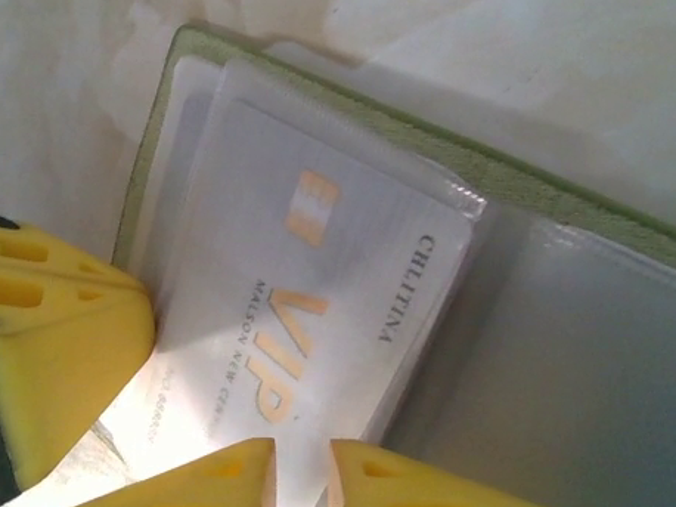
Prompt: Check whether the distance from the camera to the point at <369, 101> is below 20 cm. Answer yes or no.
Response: Yes.

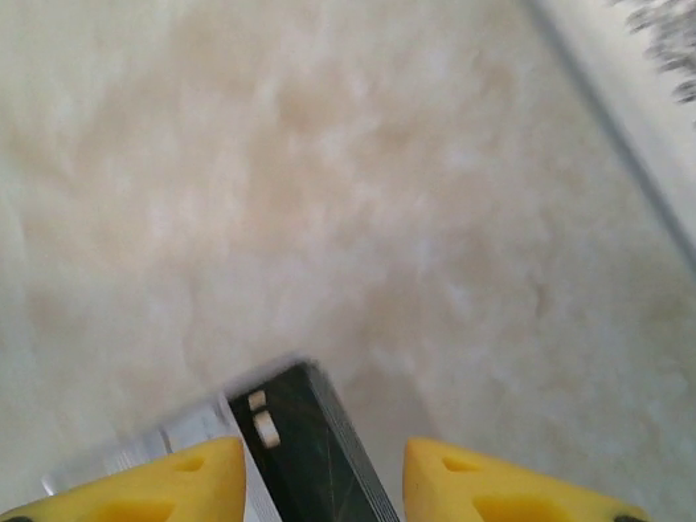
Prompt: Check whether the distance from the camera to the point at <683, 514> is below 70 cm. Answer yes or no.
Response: Yes.

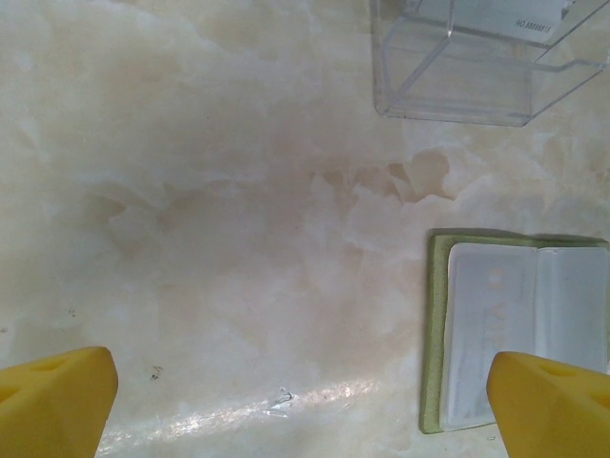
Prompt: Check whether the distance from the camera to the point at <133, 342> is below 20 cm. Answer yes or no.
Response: Yes.

